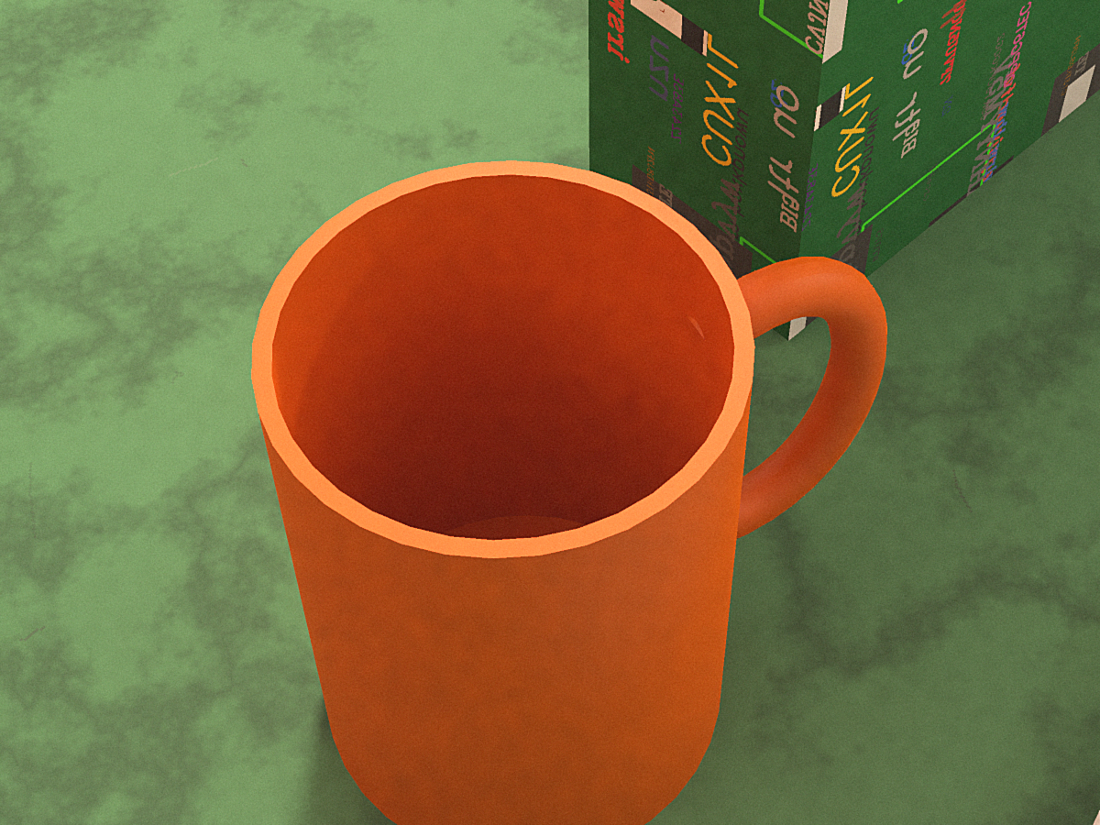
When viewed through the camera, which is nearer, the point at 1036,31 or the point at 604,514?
the point at 604,514

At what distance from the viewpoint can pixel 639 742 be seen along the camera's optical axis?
13.41 inches

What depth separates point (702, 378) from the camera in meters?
0.333

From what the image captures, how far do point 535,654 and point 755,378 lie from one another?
5.50 inches

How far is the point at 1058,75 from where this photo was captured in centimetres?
45.2

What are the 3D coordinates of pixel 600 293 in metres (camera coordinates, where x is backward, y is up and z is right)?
(-0.343, 0.020, 0.009)

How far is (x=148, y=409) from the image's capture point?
42.7cm

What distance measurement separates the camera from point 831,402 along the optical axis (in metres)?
0.365

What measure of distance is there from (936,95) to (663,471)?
0.104m

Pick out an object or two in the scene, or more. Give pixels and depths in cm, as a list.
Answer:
- mug (532, 423): 37.9 cm

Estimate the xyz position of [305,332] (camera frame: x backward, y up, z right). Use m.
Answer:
(-0.323, 0.013, -0.039)

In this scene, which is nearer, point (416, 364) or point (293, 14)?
point (416, 364)

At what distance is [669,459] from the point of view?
36.5cm

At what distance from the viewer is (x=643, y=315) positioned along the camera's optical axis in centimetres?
34.0

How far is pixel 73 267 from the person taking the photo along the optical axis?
17.75 inches

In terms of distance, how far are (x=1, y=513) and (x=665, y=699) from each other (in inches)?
6.06

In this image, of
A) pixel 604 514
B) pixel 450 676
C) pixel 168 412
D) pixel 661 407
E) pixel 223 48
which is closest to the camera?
pixel 450 676

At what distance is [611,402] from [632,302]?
32 millimetres
